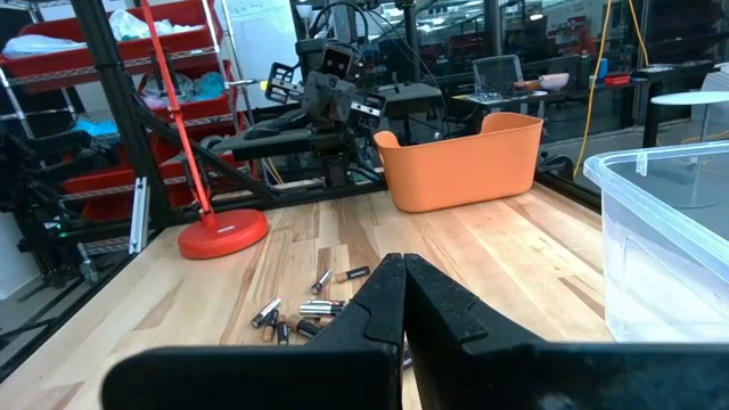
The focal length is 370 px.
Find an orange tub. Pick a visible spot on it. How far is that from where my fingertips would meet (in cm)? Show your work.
Where the fingertips would meet: pixel (407, 269), depth ~ 10.9 cm
Orange tub: pixel (467, 170), depth ~ 58.3 cm
Forward = object depth - fingertip depth = 58.3 - 10.9 = 47.4 cm
Right of the fingertips ~ 14.1 cm
Down from the fingertips ~ -7.5 cm
Straight-line distance = sqrt(forward**2 + right**2 + down**2) = sqrt(47.4**2 + 14.1**2 + (-7.5)**2) = 50.0 cm
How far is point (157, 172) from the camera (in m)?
0.705
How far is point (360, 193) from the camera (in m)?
0.756
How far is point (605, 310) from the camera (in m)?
0.321
